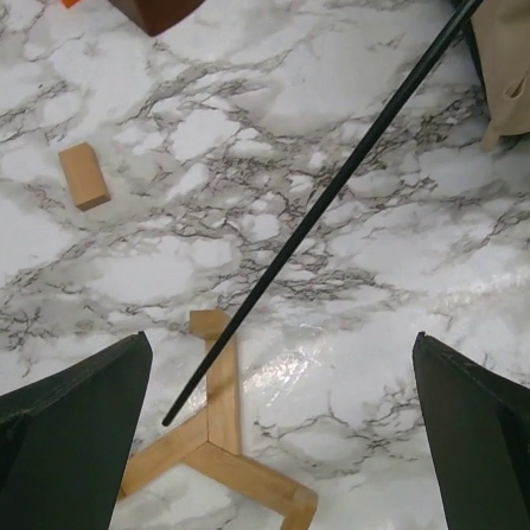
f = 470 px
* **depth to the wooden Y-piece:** 31.1 cm
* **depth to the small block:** 36.4 cm
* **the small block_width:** 2.9 cm
